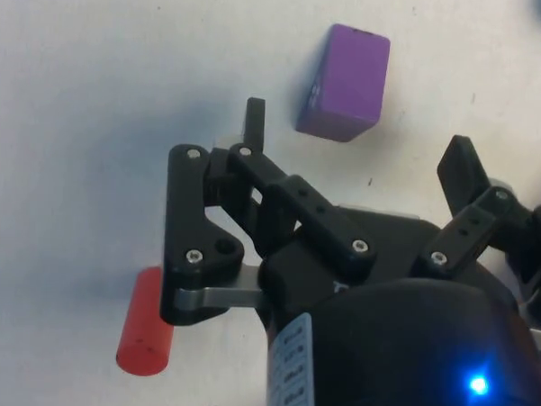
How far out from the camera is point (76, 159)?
29.3cm

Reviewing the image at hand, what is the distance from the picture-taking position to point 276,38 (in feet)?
0.84

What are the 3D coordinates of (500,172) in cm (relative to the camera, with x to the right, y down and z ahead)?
(12.7, -1.7, 30.5)

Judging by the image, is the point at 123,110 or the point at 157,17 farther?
the point at 123,110

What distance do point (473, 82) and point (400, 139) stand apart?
45mm

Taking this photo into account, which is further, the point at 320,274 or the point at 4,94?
the point at 4,94

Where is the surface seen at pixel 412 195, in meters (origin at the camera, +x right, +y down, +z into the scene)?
(0.081, -0.004, 0.313)

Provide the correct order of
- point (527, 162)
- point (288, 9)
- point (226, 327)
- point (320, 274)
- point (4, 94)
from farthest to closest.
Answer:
point (226, 327) > point (527, 162) > point (4, 94) > point (288, 9) > point (320, 274)

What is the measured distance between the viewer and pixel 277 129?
11.20 inches

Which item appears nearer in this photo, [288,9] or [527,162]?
[288,9]

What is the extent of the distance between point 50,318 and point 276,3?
25.4 centimetres

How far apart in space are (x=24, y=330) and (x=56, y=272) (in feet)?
0.21

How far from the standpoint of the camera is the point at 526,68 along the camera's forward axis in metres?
0.27

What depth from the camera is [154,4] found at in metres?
0.24

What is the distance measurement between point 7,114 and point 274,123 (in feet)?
0.43

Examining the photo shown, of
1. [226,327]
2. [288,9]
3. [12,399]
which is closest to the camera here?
[288,9]

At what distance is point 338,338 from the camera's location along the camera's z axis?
110mm

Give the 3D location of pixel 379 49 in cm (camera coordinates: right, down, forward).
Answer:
(4.9, -6.9, 25.0)

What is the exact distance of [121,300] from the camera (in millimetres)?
360

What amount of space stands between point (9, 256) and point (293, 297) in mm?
260

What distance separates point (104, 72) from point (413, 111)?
0.503 ft

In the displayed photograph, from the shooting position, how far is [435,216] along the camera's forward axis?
0.32m

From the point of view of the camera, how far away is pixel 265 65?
0.26 m
